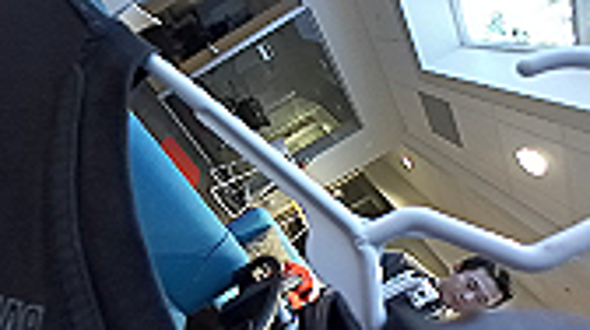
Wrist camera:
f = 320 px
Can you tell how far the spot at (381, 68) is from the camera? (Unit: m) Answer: 4.00
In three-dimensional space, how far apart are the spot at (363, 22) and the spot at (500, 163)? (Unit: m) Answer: 2.25
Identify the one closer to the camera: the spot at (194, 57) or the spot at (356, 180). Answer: spot at (194, 57)
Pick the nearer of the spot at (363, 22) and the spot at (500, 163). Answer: spot at (500, 163)
